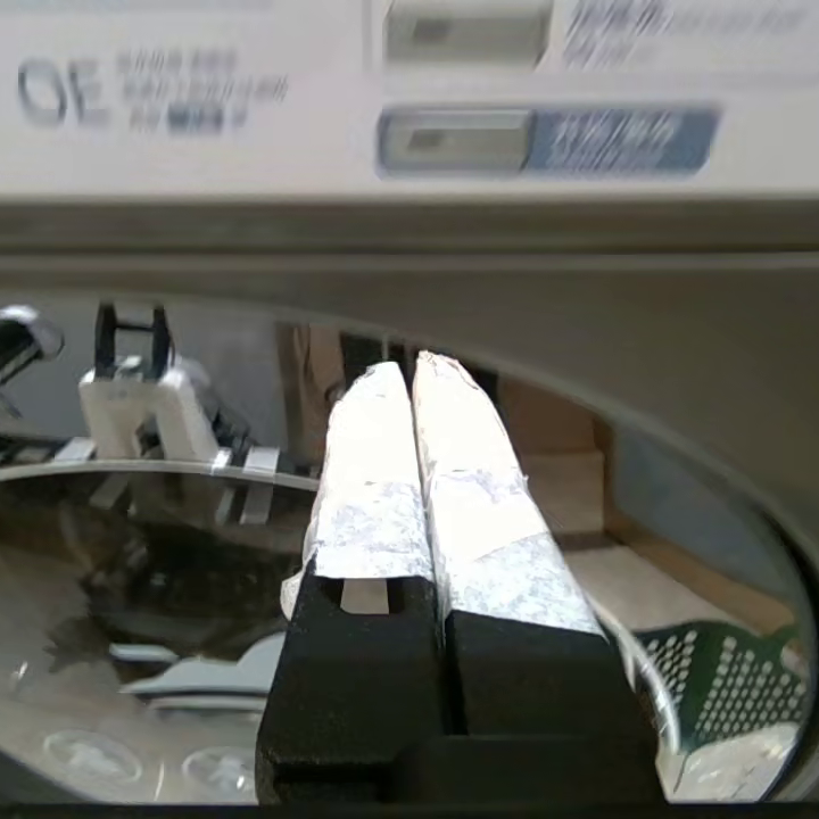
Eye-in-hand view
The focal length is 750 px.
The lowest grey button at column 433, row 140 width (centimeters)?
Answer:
1.1cm
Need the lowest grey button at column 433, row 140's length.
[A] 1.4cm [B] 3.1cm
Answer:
B
